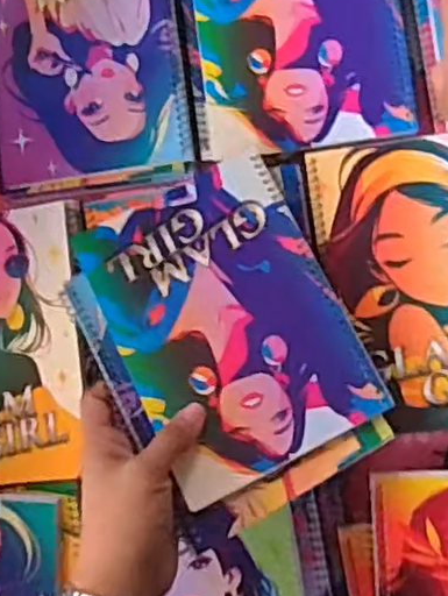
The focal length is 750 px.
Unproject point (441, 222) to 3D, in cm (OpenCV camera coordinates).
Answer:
(15.0, -5.3, 51.7)

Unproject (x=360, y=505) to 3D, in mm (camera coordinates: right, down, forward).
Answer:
(95, 143, 550)

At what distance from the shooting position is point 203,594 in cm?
55.1

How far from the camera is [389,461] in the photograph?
548 millimetres

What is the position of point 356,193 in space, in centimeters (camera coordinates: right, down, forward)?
(9.3, -7.4, 52.2)

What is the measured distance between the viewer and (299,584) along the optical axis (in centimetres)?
54.4

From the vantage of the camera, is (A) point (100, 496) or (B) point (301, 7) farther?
(B) point (301, 7)

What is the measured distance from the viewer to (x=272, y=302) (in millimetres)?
515

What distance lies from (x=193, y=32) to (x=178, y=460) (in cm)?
30.3

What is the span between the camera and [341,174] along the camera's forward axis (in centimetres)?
52.3

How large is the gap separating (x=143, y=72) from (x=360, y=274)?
0.218 m

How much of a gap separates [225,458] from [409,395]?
13.4 cm

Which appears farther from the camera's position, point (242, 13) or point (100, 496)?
point (242, 13)

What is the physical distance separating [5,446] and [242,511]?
0.188m

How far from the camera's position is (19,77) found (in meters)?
0.557

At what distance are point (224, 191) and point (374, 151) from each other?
0.357 ft

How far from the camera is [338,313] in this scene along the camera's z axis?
0.516 meters

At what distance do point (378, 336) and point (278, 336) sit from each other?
7.2 cm

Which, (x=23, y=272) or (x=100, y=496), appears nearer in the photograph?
(x=100, y=496)

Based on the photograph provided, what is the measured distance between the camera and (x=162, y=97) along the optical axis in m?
0.544

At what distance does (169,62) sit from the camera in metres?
0.542
